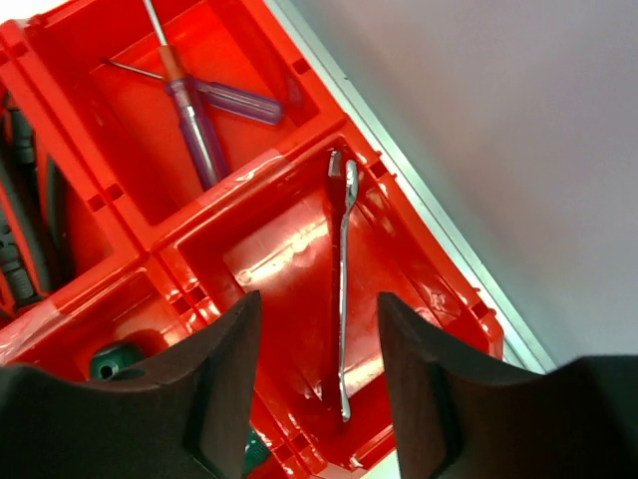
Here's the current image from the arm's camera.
The distance from the camera to the red bin at x=151, y=240 is 0.189 metres.
The direct distance between the surface at x=264, y=413 and the red bin at x=151, y=240 works out to 0.100 metres.
The estimated depth of the surface at x=210, y=156 from the camera is 0.249 metres.
A string stretched from the surface at x=210, y=156 to the surface at x=601, y=219 would measure 0.214 metres.
Between the surface at x=467, y=200 and the surface at x=601, y=219, the nearer to the camera turns out to be the surface at x=601, y=219.
